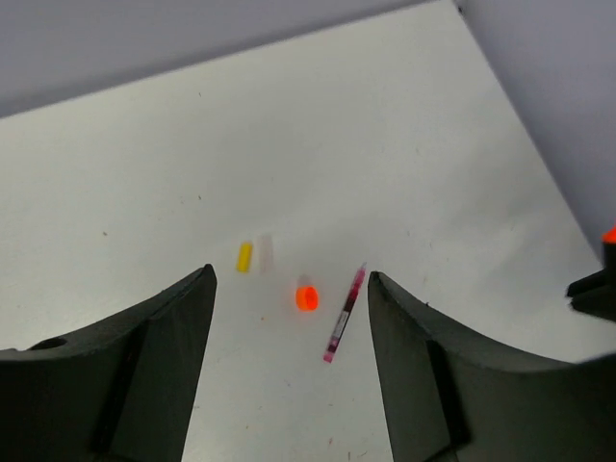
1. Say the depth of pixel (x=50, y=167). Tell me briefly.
Roughly 37.2 centimeters from the viewpoint.
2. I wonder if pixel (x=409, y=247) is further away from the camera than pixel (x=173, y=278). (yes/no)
Yes
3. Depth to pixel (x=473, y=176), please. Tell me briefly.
54.0 centimeters or so.
